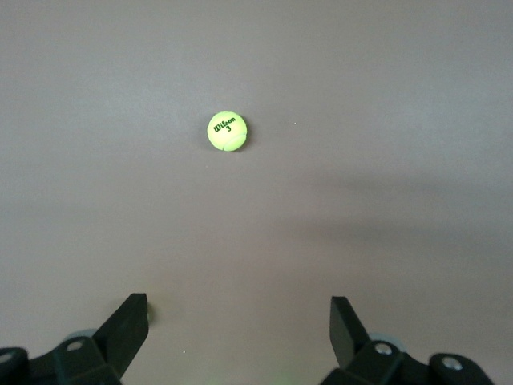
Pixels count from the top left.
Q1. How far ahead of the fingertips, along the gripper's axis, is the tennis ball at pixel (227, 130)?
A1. 37.0cm.

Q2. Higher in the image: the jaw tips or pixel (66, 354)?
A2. The jaw tips.

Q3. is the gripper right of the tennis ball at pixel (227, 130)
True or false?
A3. True.

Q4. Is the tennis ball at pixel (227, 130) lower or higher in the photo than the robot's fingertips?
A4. Higher.

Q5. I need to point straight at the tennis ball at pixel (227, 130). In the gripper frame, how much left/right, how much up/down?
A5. Left 4.4cm, up 14.0cm.

